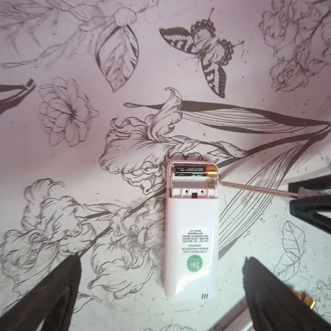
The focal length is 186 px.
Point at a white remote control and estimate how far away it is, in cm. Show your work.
Position in the image: (189, 229)
Edge pixels: (165, 229), (218, 231)
Apparent span = √((218 - 165)² + (231 - 229)²) = 53 px
Real span ≈ 5.3 cm
Depth = focal length × real span / apparent span = 186 × 5.3 / 53 = 18.6 cm
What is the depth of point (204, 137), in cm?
20.5
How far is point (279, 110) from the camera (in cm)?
21.6
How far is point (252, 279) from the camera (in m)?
0.09
